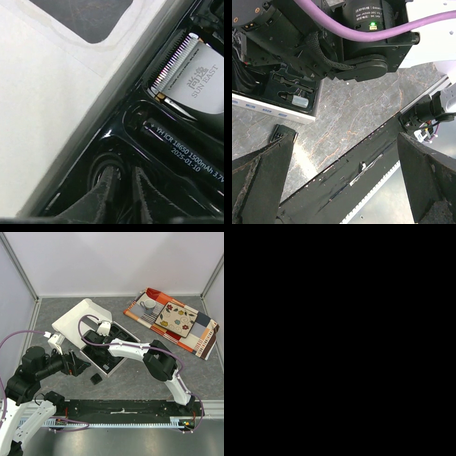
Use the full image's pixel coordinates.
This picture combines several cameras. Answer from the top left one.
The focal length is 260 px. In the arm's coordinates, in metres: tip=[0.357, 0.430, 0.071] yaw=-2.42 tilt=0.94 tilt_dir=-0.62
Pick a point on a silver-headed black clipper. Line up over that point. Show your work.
Silver-headed black clipper: at (208, 88)
Spot straight below the gripper: (127, 172)
Error right in the image ≈ 0.047 m
Error up in the image ≈ 0.048 m
Image right, in the arm's axes = (cos(yaw), sin(yaw)) = (cos(-2.42), sin(-2.42)) = (-0.751, -0.661)
Image up, in the arm's axes = (-sin(yaw), cos(yaw)) = (0.661, -0.751)
Move = error right × image right + error up × image up = 0.047 × (-0.751, -0.661) + 0.048 × (0.661, -0.751) = (-0.004, -0.067) m
Target = tip + move = (0.357, 0.430) + (-0.004, -0.067) = (0.353, 0.363) m
Distance to move = √((-0.004)² + (-0.067)²) = 0.067 m
Lined up before the move (within 0.02 m)? 0.067 ≥ 0.02, so no
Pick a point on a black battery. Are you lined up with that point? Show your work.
Black battery: at (194, 156)
Spot straight below the gripper: (127, 172)
Error right in the image ≈ 0.039 m
Error up in the image ≈ 0.010 m
Image right, in the arm's axes = (cos(yaw), sin(yaw)) = (cos(-2.42), sin(-2.42)) = (-0.751, -0.661)
Image up, in the arm's axes = (-sin(yaw), cos(yaw)) = (0.661, -0.751)
Move = error right × image right + error up × image up = 0.039 × (-0.751, -0.661) + 0.010 × (0.661, -0.751) = (-0.023, -0.033) m
Target = tip + move = (0.357, 0.430) + (-0.023, -0.033) = (0.334, 0.397) m
Distance to move = √((-0.023)² + (-0.033)²) = 0.040 m
Lined up (within 0.02 m)? 0.040 ≥ 0.02, so no
